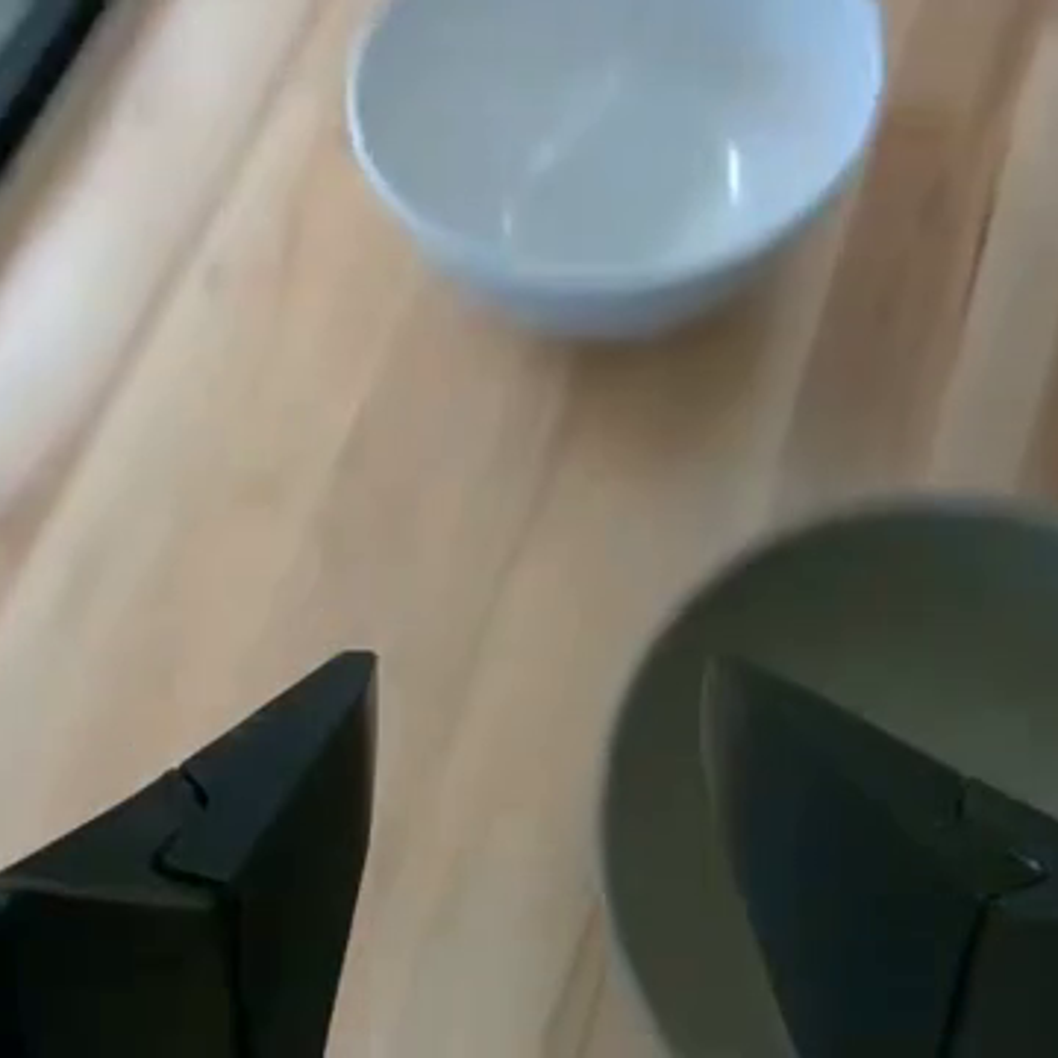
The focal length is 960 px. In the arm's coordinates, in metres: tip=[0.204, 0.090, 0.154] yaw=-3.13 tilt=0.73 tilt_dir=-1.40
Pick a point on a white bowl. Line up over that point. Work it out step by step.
White bowl: at (603, 142)
Where the gripper would land: (595, 821)
Gap right in the image ~ 0.013 m
Gap up in the image ~ 0.209 m
Image right, in the arm's axes = (cos(yaw), sin(yaw)) = (cos(-3.13), sin(-3.13)) = (-1.000, -0.012)
Image up, in the arm's axes = (-sin(yaw), cos(yaw)) = (0.012, -1.000)
Move = gap right * image right + gap up * image up = 0.013 * (-1.000, -0.012) + 0.209 * (0.012, -1.000) = (-0.010, -0.209) m
Target = tip + move = (0.204, 0.090) + (-0.010, -0.209) = (0.194, -0.119) m
Length of the move = sqrt((-0.010)**2 + (-0.209)**2) = 0.209 m
Lined up before the move (within 0.02 m)? 0.209 >= 0.02, so no
